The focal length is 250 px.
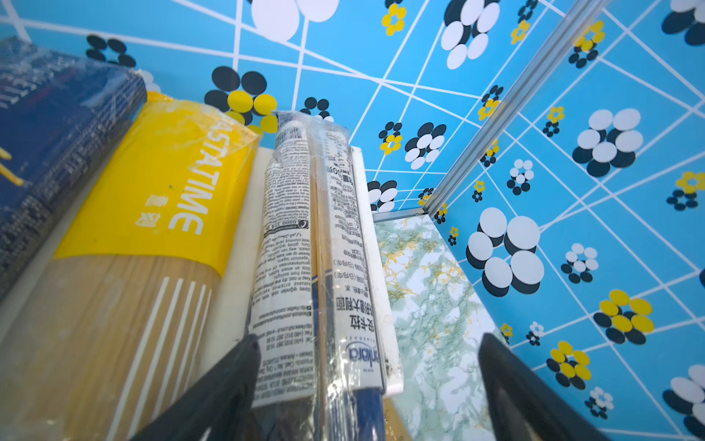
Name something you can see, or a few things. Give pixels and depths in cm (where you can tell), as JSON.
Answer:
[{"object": "dark blue Barilla box", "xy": [57, 125]}, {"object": "yellow bag", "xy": [153, 199], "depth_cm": 14.1}, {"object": "white-labelled blue-ended bag", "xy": [305, 236], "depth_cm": 15.4}]

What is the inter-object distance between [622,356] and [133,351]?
2.403ft

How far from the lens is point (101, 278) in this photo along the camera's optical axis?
0.363ft

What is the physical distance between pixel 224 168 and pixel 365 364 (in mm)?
158

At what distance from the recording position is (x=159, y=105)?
0.644ft

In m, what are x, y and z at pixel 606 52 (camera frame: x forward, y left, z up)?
(0.453, -0.439, 0.261)

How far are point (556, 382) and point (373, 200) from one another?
594 millimetres

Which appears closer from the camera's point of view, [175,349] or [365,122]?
[175,349]

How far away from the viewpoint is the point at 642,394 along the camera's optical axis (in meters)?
0.457

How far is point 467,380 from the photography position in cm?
52.1

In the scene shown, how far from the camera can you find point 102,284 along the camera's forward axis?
109mm

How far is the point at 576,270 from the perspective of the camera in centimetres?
52.8

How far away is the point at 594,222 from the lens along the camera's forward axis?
0.494 metres

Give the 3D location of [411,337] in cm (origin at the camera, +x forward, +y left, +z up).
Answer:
(53.5, -9.4, -26.9)

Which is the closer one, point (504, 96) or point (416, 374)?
point (416, 374)

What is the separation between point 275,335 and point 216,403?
53mm

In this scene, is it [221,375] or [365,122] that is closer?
[221,375]

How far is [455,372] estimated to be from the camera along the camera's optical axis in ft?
1.714
